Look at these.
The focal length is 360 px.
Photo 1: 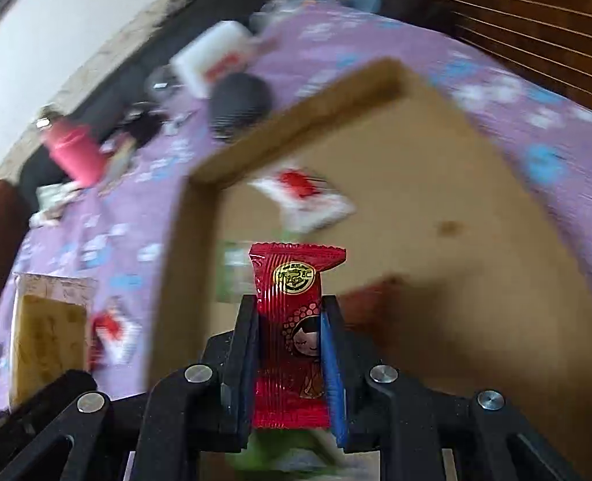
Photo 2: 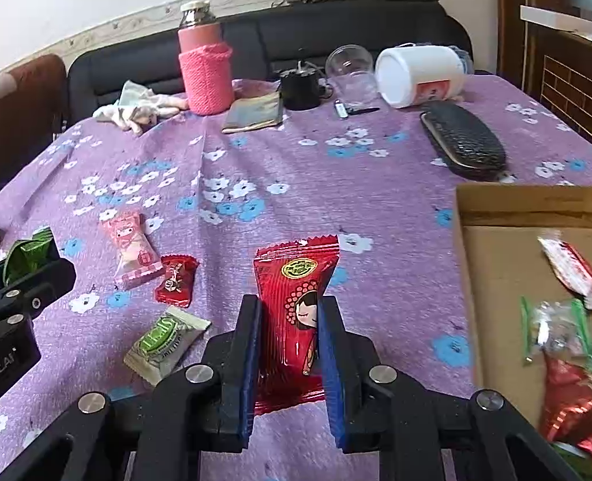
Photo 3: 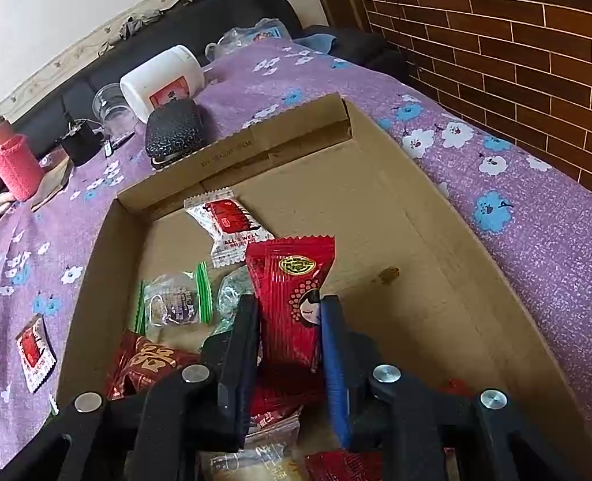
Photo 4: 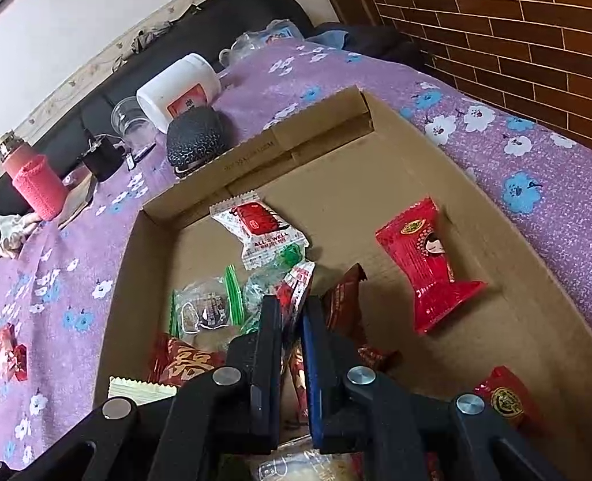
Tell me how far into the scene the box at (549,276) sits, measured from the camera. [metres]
0.10 m
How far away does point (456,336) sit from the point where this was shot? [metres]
0.14 m
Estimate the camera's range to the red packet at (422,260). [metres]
0.15 m
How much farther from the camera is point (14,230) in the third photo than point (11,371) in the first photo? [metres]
0.33 m
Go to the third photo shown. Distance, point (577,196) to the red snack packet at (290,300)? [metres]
0.17 m
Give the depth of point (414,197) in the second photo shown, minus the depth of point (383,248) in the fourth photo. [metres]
0.12 m
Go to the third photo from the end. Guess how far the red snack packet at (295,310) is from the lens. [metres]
0.12 m
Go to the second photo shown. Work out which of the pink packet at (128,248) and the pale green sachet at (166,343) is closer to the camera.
the pale green sachet
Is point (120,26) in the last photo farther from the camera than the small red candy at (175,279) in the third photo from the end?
yes
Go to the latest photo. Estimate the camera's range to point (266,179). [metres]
0.28 m
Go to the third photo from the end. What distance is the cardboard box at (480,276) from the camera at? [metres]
0.22 m
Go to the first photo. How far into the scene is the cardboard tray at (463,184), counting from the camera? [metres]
0.19 m
